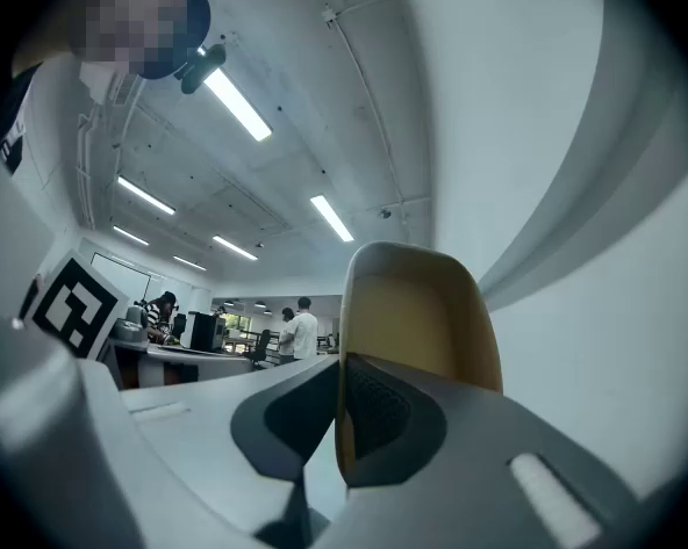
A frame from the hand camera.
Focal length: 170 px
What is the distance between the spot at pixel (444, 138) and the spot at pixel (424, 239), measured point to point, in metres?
Approximately 2.610 m

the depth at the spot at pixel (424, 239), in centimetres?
Approximately 346.2 cm

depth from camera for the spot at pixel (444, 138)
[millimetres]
Approximately 1043 mm

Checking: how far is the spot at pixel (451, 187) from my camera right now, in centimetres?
Approximately 124.1 cm

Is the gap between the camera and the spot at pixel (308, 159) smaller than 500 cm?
Yes

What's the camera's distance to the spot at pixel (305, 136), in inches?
Approximately 70.6 in

